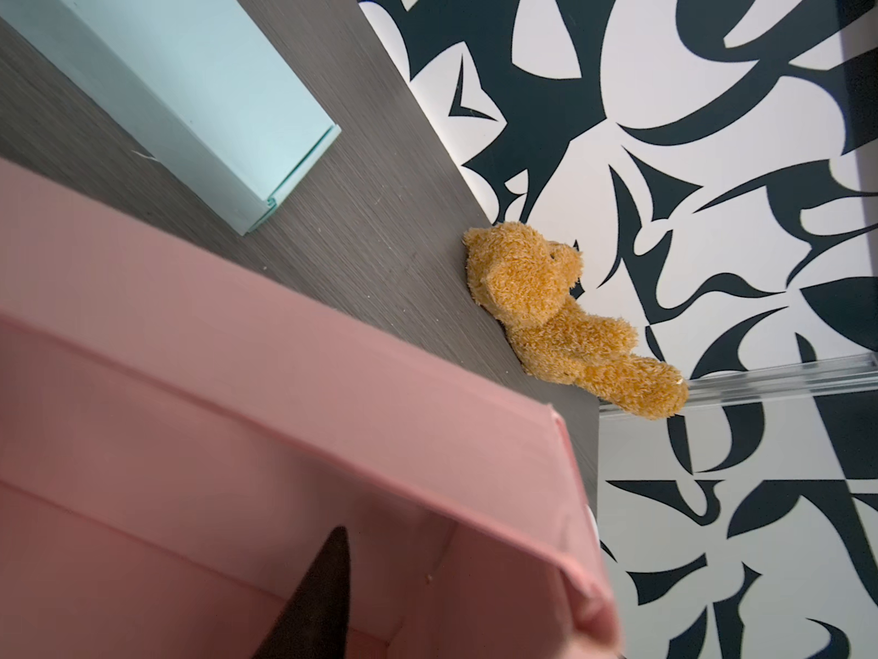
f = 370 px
Using the camera on the wrist, should the hand be nudged up or down to point right at the light blue box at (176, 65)?
Up
Lateral shift needed to align the end effector with the light blue box? (in centimeters)
13 cm to the left
Along the tool's pointing axis, how far past the tip is the light blue box? (in centimeters)
19 cm
